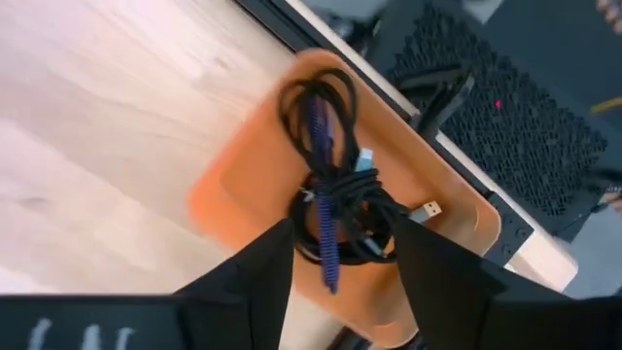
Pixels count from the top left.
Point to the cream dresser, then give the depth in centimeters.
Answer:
no cream dresser in this image
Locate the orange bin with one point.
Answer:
(219, 198)
